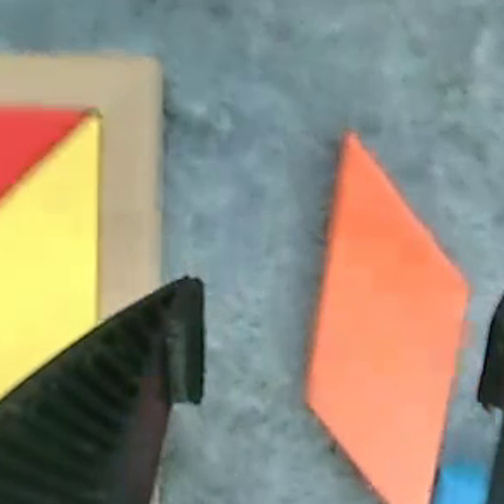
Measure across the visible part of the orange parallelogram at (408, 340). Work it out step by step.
Real span ≈ 2.7 cm
Opposite edges: (314, 326), (460, 348)
Apparent span = √((460 − 314)² + (348 − 326)²) = 148 px
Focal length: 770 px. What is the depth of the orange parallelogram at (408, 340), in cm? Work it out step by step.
Depth = focal length × real span ÷ apparent span = 770 × 2.7 ÷ 148 = 14.0 cm
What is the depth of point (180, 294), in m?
0.113
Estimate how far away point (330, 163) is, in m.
0.147
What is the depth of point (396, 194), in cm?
14.1
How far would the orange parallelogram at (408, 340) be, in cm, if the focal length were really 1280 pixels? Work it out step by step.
Depth = focal length × real span ÷ apparent span = 1280 × 2.7 ÷ 148 = 23.4 cm
